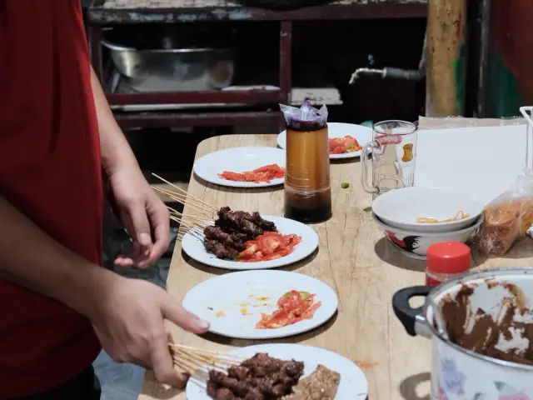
Input: Measured from the camera, is the spot at pixel (370, 190) farther than the metal pipe near (394, 71)? Answer yes or no.
Output: no
Input: Which is farther out, the clear glass mug or the white plate near (256, 299)?
Output: the clear glass mug
Input: How much distance separates the camera from the metal bowl on shelf near (173, 67)?
Output: 304 cm
Input: From the camera's point of view, is the spot at pixel (423, 156) or the spot at pixel (279, 320) farther away?
Output: the spot at pixel (423, 156)
Input: How far off is the white ceramic bowl near (427, 207) from whoever took this picture?
Output: 192 cm
Input: camera to the glass bottle with brown liquid distance pls
Output: 197 cm
